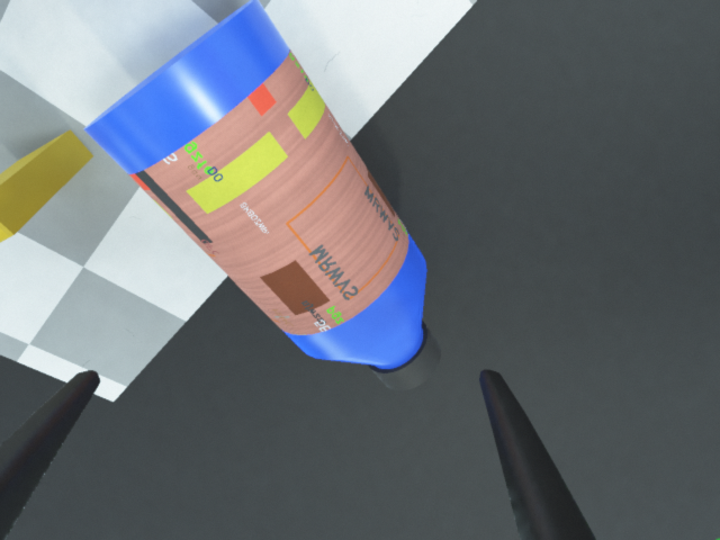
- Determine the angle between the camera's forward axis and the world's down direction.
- about 36°
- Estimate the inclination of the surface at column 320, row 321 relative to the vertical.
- about 81°
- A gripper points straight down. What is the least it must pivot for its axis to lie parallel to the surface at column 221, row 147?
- about 76°
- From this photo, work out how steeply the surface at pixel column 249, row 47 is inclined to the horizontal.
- about 55°
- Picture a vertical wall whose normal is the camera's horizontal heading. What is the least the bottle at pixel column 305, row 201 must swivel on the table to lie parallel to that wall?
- about 59°
